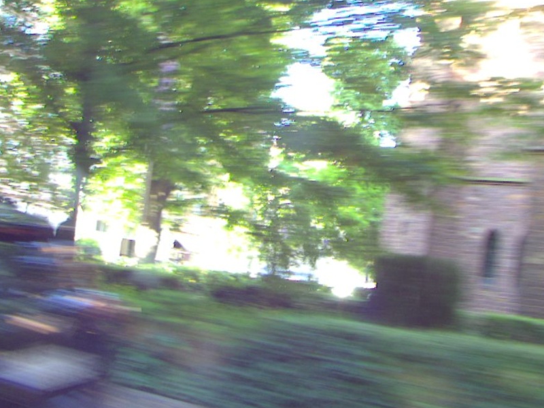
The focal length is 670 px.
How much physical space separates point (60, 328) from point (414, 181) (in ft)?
21.7

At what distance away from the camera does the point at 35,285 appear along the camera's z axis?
3.18 meters

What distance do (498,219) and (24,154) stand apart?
47.5 ft

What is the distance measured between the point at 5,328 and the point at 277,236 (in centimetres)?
572

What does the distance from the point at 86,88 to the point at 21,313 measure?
4.03 m

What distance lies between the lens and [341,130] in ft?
27.9

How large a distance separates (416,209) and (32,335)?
8.41m

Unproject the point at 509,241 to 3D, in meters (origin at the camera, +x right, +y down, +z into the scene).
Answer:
(7.41, 1.16, 21.58)

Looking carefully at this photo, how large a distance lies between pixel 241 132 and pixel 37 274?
38.3 ft

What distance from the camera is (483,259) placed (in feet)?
72.2

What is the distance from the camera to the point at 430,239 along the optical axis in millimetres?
21960

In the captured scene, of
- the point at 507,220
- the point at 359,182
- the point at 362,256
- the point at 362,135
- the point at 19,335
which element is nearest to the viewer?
the point at 19,335

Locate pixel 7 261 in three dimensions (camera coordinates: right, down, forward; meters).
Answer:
(-1.34, 0.28, 3.30)

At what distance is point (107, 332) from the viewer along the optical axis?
3.82 meters

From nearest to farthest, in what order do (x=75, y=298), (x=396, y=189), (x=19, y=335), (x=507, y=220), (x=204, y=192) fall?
(x=19, y=335)
(x=75, y=298)
(x=396, y=189)
(x=204, y=192)
(x=507, y=220)

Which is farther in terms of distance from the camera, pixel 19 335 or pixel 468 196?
pixel 468 196

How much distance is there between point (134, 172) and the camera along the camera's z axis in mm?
28442

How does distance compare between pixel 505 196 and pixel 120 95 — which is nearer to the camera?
pixel 120 95

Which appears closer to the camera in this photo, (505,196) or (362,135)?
(362,135)

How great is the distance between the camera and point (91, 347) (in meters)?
3.49

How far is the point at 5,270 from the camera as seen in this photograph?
319cm

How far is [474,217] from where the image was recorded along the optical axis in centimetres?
2216

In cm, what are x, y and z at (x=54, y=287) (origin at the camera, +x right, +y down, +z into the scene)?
(-113, 42, 338)
